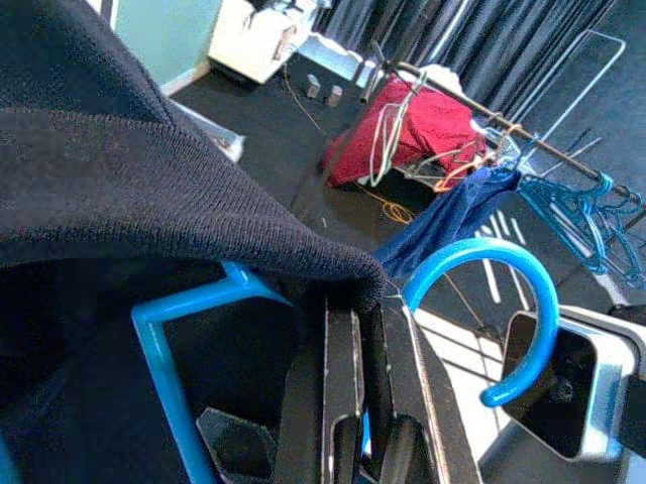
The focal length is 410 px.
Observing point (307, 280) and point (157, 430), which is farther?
point (157, 430)

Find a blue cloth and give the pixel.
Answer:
(454, 207)

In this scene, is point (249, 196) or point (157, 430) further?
point (157, 430)

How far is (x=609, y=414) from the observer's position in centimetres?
14.0

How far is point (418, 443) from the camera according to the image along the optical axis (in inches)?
2.37

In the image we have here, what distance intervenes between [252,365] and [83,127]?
65 millimetres

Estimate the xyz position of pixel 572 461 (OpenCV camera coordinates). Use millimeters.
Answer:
(88, 79, 145)

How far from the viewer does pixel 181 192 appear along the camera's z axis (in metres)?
0.077

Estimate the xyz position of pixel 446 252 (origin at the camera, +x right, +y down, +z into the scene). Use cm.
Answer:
(3.4, 0.3, 11.5)

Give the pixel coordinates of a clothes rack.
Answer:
(540, 144)

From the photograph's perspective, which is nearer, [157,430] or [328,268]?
[328,268]

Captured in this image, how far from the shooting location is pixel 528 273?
12.1cm

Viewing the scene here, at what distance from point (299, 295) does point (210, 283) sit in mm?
28

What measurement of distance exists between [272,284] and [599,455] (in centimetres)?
13.3

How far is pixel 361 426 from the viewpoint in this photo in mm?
63

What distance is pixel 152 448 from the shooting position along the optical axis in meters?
0.111

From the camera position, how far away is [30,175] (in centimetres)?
8.4

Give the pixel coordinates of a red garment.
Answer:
[415,136]

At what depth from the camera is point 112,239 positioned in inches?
2.63
